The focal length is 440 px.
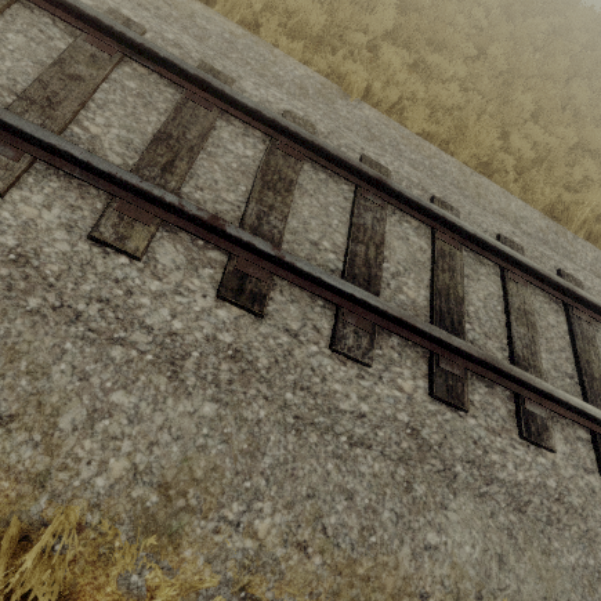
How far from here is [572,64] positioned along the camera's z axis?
1181 centimetres

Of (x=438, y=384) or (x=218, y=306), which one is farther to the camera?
(x=438, y=384)

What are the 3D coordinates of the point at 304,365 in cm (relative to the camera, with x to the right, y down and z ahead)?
(2, 48, 341)

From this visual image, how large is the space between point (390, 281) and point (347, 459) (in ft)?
5.57

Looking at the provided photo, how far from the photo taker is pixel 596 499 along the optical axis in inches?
172

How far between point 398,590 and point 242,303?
7.34ft

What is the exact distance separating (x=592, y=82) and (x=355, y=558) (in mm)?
14592

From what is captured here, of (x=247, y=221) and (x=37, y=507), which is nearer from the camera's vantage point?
(x=37, y=507)

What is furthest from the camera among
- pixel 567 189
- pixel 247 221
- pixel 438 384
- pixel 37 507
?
pixel 567 189

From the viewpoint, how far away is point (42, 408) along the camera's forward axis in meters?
2.53

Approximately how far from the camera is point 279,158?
4.22m

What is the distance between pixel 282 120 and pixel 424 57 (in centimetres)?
543

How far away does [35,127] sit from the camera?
284 cm

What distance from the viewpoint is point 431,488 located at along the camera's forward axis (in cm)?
368

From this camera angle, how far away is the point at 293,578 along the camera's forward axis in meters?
2.93

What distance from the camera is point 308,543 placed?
9.92 feet

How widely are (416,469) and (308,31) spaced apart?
230 inches

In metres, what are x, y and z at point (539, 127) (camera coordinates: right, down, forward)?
(4.43, -3.26, 8.54)

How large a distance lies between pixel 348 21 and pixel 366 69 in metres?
1.01

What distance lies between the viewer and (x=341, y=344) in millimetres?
3589

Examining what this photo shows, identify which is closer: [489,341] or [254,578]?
[254,578]

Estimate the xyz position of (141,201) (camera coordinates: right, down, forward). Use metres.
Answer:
(-1.20, -0.76, 3.20)

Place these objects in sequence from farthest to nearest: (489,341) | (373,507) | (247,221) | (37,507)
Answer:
(489,341)
(247,221)
(373,507)
(37,507)
